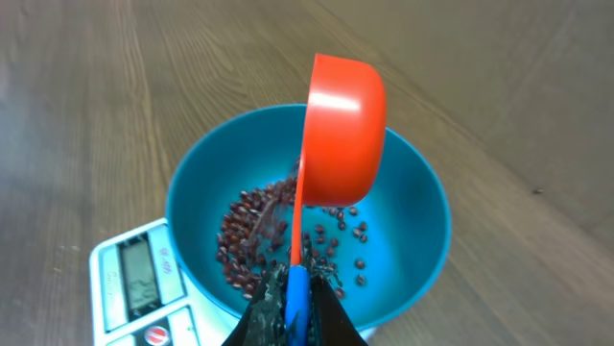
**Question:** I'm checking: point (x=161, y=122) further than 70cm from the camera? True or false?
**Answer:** false

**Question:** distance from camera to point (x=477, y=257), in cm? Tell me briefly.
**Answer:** The estimated depth of point (x=477, y=257) from the camera is 28.6cm.

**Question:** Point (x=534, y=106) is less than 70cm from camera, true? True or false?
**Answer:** true

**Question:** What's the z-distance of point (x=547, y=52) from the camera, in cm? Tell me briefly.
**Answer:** Point (x=547, y=52) is at a depth of 30.8cm.

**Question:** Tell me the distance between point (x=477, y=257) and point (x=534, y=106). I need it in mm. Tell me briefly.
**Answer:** Measured in 3D, the distance from point (x=477, y=257) to point (x=534, y=106) is 179mm.

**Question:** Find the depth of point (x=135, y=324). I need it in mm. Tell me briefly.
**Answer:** From the viewpoint of this photo, point (x=135, y=324) is 209mm away.

